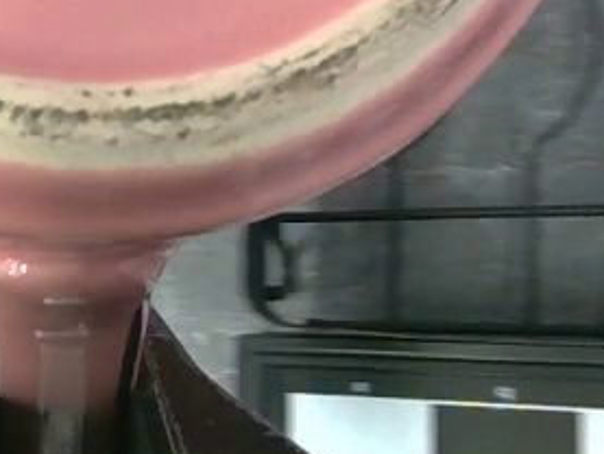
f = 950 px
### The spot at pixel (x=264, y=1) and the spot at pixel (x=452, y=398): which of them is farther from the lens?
The spot at pixel (x=452, y=398) is farther.

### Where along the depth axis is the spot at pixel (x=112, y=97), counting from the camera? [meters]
Around 0.064m.

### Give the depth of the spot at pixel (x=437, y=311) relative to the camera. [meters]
Approximately 0.285m.

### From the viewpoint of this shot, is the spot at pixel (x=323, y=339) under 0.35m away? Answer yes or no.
yes

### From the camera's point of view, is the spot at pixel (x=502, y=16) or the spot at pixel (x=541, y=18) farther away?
That would be the spot at pixel (x=541, y=18).

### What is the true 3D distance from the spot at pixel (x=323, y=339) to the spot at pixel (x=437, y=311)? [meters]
Approximately 0.038m.

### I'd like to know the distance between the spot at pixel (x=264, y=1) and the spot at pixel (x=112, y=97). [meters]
I get 0.013m.

